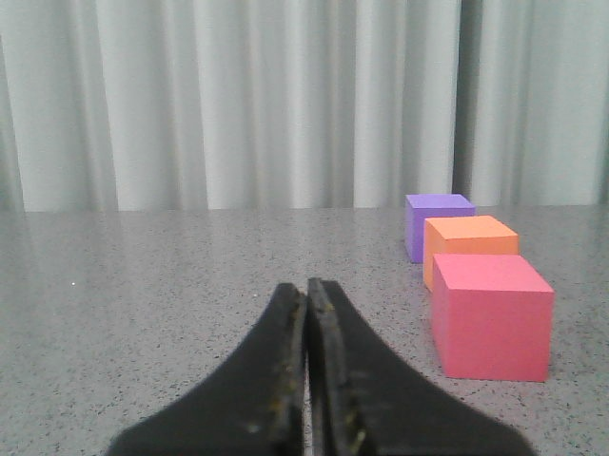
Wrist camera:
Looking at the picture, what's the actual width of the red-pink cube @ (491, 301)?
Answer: 2.9 in.
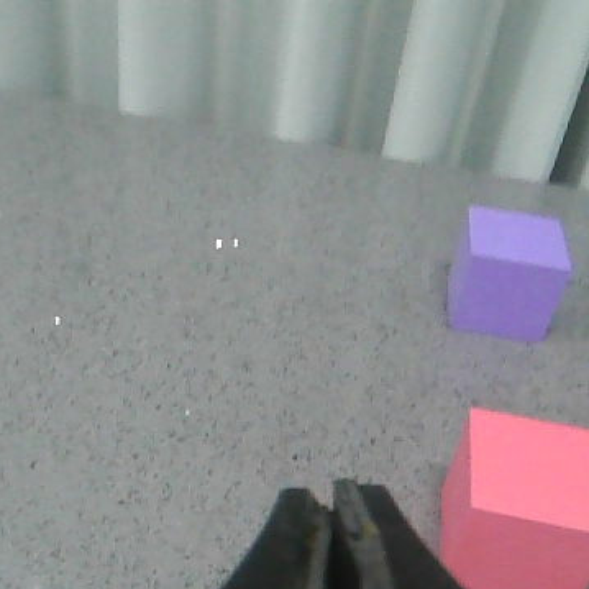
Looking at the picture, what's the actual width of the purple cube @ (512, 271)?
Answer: 2.7 in.
